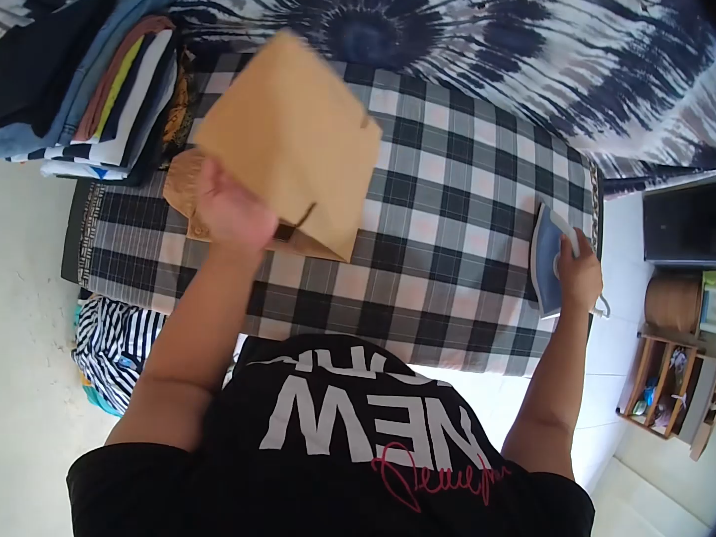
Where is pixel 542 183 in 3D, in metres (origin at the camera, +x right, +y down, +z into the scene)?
(0.383, -0.173, 0.525)

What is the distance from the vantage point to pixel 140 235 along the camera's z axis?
0.430m

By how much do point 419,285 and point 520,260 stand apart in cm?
21.3

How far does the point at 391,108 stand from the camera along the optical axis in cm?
48.1

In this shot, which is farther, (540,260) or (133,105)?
(540,260)

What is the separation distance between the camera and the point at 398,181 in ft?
1.589

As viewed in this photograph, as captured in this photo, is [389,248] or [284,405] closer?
[284,405]

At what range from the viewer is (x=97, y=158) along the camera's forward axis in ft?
0.904

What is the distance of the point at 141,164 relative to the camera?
0.370 meters

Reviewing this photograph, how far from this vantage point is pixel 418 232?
0.486m

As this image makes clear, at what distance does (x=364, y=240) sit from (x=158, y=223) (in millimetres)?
348

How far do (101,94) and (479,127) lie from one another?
0.610 metres

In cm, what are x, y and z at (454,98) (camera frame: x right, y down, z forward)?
(19.5, -32.4, 50.0)

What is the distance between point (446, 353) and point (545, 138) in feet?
1.641

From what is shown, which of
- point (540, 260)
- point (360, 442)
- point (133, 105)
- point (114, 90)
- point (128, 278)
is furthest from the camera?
point (540, 260)

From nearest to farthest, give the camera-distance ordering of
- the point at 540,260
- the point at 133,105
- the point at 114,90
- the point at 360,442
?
1. the point at 360,442
2. the point at 114,90
3. the point at 133,105
4. the point at 540,260

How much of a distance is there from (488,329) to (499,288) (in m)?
0.074

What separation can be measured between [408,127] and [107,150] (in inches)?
18.53

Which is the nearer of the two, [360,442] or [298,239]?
[360,442]

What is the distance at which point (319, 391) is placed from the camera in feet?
0.849

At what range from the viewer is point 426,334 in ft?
1.602

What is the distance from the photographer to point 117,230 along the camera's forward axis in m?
0.423

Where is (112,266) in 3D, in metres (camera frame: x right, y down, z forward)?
(-0.440, -0.007, 0.421)
